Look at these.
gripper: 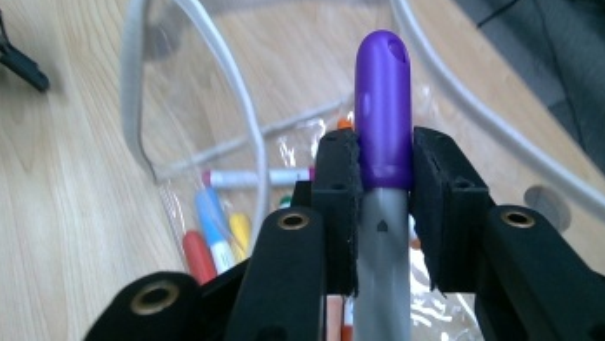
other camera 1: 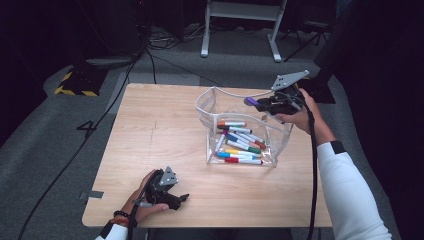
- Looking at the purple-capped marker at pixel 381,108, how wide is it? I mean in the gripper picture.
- 1.6 cm
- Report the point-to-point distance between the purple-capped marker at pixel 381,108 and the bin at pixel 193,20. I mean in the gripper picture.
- 9.4 cm
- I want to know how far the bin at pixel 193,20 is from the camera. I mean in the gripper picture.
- 15.0 cm
